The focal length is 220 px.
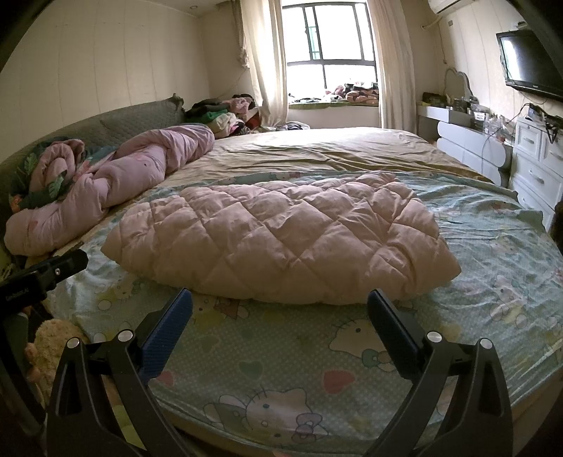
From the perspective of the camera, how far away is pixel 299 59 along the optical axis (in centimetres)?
263.4

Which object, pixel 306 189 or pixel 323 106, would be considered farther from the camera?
pixel 323 106

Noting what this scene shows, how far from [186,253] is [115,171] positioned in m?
0.827

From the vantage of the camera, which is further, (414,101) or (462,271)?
(414,101)

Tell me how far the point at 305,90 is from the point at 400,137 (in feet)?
7.254

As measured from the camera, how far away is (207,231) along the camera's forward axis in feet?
0.938

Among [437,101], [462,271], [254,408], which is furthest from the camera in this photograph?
[437,101]

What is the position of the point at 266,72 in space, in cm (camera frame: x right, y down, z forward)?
(-16.8, -200.6, 219.0)

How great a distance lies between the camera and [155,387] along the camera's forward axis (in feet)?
0.590

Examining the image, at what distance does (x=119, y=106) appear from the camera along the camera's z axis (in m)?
1.334

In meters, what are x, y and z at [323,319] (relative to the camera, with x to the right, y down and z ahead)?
(0.055, 0.112, 0.252)

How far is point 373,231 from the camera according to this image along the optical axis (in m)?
0.272

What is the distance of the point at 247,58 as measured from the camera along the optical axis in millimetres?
2152

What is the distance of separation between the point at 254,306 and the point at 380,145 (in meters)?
1.073

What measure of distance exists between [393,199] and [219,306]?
1.039 ft

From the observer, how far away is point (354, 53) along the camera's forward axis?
2407mm

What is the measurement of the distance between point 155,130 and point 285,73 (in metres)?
2.074

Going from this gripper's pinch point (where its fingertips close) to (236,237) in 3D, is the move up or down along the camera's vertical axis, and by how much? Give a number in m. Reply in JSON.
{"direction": "up", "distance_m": 0.028}

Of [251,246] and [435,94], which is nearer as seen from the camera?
[251,246]

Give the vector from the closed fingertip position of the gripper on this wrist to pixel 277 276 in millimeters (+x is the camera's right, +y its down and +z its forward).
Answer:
(-4, 17, 120)

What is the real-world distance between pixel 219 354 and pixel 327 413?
144 millimetres

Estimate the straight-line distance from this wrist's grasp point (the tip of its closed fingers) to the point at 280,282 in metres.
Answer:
0.123

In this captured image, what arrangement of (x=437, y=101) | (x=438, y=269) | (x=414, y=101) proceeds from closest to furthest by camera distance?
1. (x=438, y=269)
2. (x=437, y=101)
3. (x=414, y=101)

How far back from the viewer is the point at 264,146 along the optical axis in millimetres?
1242

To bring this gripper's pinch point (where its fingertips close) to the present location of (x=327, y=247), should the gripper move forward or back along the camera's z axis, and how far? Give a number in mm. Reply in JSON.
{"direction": "forward", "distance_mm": 119}

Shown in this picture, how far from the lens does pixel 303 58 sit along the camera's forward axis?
102.91 inches

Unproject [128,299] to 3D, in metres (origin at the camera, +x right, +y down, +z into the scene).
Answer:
(-0.277, 0.125, 0.308)
